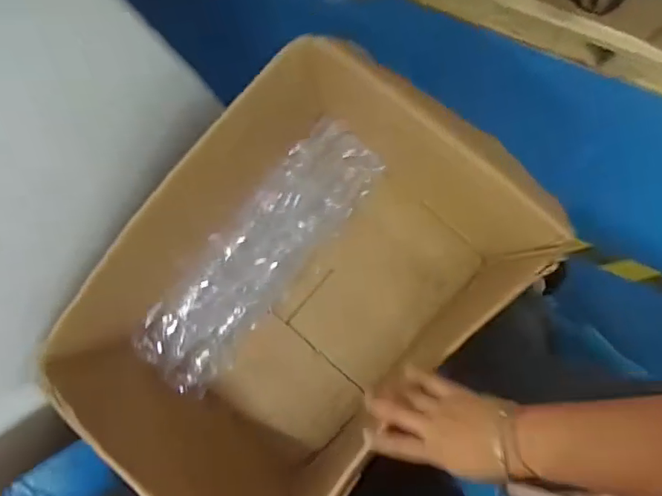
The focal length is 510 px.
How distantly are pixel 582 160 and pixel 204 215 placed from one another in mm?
1034

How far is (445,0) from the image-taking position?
3.818 feet

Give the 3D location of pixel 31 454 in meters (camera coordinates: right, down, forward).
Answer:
(-0.386, 0.267, 0.623)

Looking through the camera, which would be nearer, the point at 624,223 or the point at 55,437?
the point at 55,437

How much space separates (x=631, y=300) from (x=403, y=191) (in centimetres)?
65.9

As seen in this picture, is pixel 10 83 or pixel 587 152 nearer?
pixel 10 83

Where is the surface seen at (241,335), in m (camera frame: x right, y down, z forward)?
(-0.150, 0.145, 0.827)

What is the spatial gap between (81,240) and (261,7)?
3.842ft

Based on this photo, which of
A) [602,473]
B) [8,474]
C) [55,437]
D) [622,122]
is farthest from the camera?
[622,122]

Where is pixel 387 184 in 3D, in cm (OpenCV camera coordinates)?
(9.3, -10.5, 86.3)

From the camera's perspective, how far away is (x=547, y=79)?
4.338 ft

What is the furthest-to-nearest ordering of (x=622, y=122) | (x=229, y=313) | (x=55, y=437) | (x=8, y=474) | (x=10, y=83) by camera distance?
(x=622, y=122), (x=229, y=313), (x=55, y=437), (x=8, y=474), (x=10, y=83)

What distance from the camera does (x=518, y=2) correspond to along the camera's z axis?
1078 mm

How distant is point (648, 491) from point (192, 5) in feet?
4.760

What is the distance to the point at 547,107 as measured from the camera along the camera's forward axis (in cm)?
135.3

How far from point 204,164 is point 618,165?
1070mm

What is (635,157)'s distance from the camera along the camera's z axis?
1.293 metres

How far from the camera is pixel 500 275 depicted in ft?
2.732

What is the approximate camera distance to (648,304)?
1164 mm

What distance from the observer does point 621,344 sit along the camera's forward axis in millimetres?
1170

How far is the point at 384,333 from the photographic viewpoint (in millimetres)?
875

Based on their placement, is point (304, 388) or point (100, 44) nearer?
point (100, 44)

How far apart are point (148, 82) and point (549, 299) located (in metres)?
0.863
